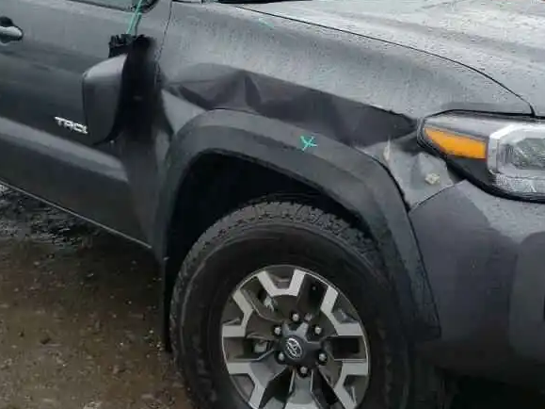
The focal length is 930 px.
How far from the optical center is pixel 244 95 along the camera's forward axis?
2638mm

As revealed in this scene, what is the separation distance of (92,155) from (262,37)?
87 cm

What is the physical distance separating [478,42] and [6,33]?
185 cm

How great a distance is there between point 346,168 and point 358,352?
510 millimetres

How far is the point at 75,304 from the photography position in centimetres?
414

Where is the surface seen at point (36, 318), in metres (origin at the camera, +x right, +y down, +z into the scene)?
(-1.00, 0.48, 4.03)

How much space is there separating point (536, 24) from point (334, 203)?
96cm

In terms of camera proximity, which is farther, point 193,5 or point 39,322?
point 39,322

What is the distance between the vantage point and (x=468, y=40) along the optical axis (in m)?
2.57

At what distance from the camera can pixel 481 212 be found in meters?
2.14

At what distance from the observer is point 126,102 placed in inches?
117

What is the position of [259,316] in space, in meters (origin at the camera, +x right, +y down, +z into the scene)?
(-0.04, 0.32, 2.67)

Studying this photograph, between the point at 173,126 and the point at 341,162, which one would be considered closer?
the point at 341,162

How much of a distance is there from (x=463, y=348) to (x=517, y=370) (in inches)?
5.7

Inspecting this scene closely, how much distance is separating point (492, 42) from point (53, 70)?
157cm

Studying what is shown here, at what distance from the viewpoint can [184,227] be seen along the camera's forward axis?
2.94 meters

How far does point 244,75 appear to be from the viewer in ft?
8.68

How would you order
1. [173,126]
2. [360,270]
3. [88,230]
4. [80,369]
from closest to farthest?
[360,270] → [173,126] → [80,369] → [88,230]

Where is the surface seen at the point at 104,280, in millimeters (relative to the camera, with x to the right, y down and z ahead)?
(-775, 349, 4386)

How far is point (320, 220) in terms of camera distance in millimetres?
2435

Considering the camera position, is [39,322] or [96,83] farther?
[39,322]

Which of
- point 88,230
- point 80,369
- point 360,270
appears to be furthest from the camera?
point 88,230

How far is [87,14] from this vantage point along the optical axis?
126 inches
